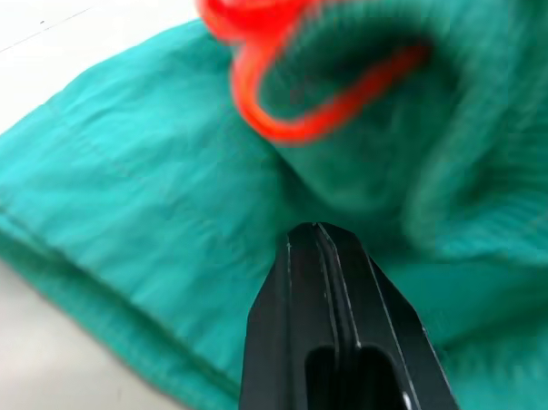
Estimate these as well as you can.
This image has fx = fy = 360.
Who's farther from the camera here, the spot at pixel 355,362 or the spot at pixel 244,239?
The spot at pixel 244,239
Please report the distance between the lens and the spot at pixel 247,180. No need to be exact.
Approx. 0.09 meters
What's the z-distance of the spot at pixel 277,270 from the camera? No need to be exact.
Approx. 0.07 meters
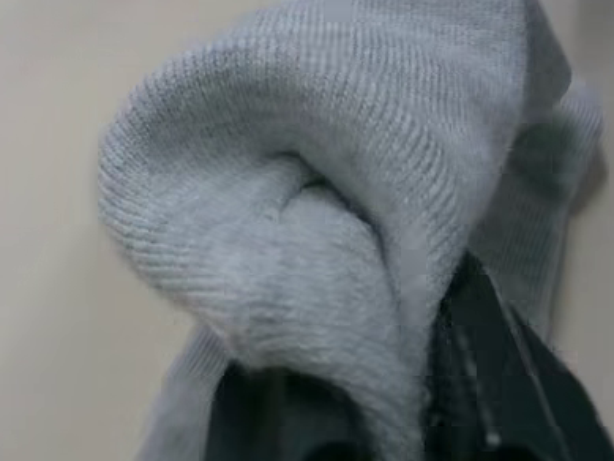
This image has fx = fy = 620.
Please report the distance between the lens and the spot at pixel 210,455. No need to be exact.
Approx. 0.06 meters
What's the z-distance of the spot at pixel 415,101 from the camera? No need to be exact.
Approx. 0.08 meters
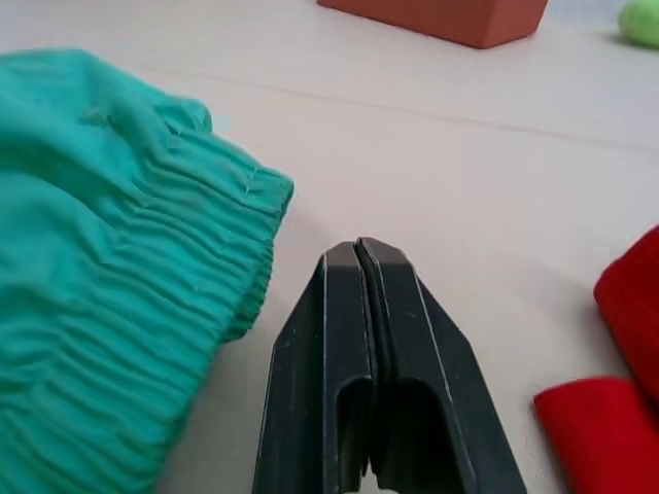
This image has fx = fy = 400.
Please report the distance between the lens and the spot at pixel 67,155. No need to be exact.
Approx. 0.08 meters
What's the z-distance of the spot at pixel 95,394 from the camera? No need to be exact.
Approx. 0.07 meters
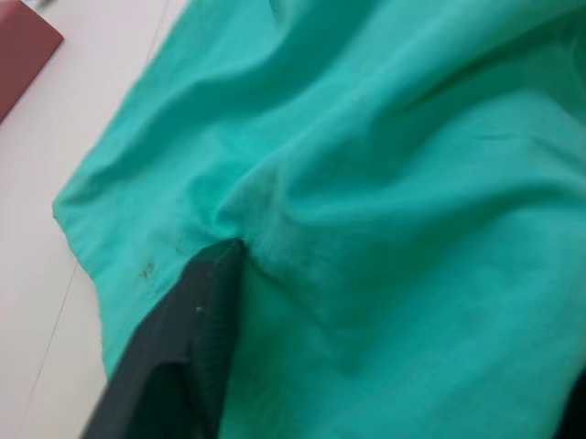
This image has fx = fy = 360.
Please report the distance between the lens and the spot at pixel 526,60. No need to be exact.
Approx. 0.07 meters
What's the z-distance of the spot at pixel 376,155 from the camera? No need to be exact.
Approx. 0.07 meters
